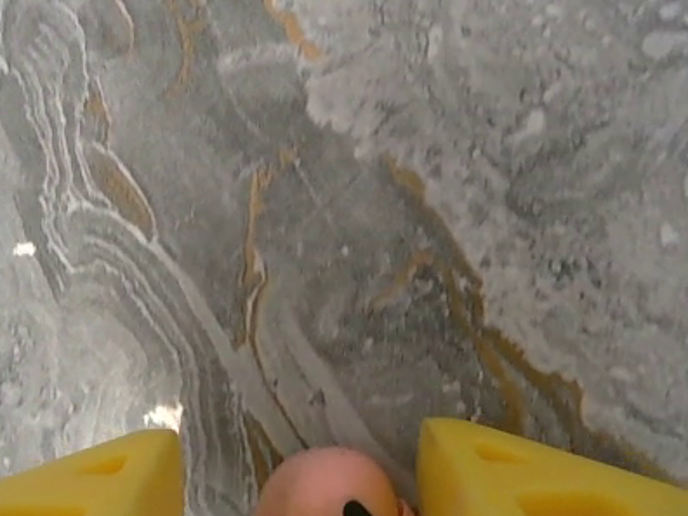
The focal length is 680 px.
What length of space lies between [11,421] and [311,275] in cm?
5.7

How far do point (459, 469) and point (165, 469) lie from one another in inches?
1.41

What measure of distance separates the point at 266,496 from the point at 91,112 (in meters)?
0.062

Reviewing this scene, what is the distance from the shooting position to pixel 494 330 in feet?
0.312

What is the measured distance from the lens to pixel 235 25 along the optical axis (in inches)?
3.76

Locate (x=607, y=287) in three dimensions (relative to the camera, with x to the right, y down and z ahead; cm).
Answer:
(3.4, 0.4, 9.2)

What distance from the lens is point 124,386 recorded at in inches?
4.17

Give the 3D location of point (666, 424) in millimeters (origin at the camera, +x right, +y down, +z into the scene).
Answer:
(42, 21, 93)

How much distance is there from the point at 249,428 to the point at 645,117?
0.230ft

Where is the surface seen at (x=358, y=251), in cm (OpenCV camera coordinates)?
(0.2, -0.1, 9.7)

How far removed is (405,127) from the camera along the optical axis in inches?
3.68

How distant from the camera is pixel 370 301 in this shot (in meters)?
0.098

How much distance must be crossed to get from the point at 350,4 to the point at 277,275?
0.040m

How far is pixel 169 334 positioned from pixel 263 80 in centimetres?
4.1

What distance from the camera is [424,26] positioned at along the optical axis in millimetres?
91

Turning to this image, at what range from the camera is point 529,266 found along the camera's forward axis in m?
0.093

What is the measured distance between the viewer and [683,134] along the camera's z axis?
88 millimetres

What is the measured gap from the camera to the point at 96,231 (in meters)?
0.103
